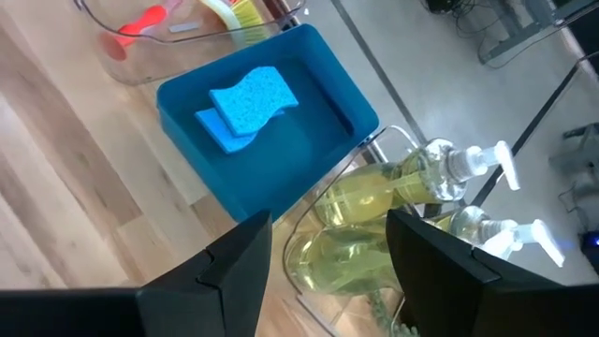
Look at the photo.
From where this photo was taken, how far away is the blue bin? Answer in a sentence. The distance from the camera to the blue bin is 40.6 cm.
How wide is the sponge at (255, 101), so I know how far to open the claw? Answer in a sentence. The real width of the sponge at (255, 101) is roughly 6.1 cm.
Work out how far the sponge at (255, 101) is from the camera's viewpoint. Answer in a sentence. Along the camera's viewing axis, the sponge at (255, 101) is 38.9 cm out.
